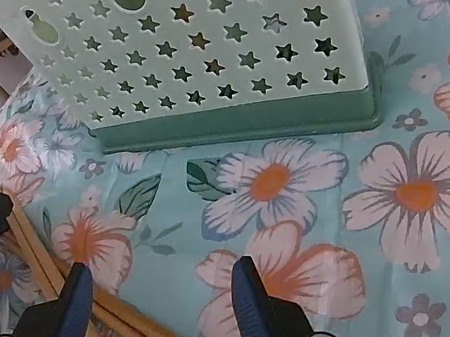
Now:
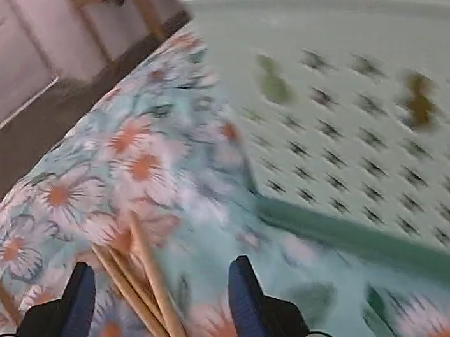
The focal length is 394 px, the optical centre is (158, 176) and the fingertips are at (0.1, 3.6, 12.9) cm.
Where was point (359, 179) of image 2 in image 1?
[137, 74]
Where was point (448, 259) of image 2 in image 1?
[246, 111]
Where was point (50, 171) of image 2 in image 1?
out of view
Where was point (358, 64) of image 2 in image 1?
out of view
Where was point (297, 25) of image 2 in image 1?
out of view
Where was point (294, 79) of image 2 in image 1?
[51, 17]
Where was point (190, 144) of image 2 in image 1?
[43, 120]
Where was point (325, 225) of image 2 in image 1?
[144, 132]
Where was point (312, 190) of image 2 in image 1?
[117, 104]
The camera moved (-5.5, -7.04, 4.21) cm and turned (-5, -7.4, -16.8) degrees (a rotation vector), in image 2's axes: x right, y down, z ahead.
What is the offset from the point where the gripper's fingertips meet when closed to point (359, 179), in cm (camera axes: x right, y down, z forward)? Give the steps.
Same point in image 1: (137, 74)
Lens distortion: large, but it mostly cancels out here
Corrected for the turn = (137, 74) rotated by (5, 7.4, 16.8) degrees = (224, 42)
Disparity in y = 42 − 179 = -137 px
Pixels from centre = 42 − 176 = -134 px
Depth = (focal length × move down − pixels from centre × move ahead) / disparity = (394 × (-7.04) − (-134) × 4.21) / (-137) = (-2773.76 − (-564.14)) / (-137) = -2209.62 / (-137) = 16.1 cm
Right of the camera ≈ 9.1 cm
Down from the camera ≈ 0.1 cm
From the fingertips = (right, down, depth) − fingertips = (9.1, 0.1, 16.1) − (0.1, 3.6, 12.9) = (9.0, -3.5, 3.2) cm
Would the fingertips close on that exact spot? no
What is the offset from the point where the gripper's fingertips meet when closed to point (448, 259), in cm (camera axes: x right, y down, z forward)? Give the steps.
Same point in image 1: (246, 111)
Lens distortion: too large to triangulate
Depth by eye ≈ 14.5 cm
Right of the camera ≈ 13.7 cm
Down from the camera ≈ 3.9 cm
From the fingertips = (right, down, depth) − fingertips = (13.7, 3.9, 14.5) − (0.1, 3.6, 12.9) = (13.6, 0.3, 1.6) cm
Would the fingertips close on that exact spot? no
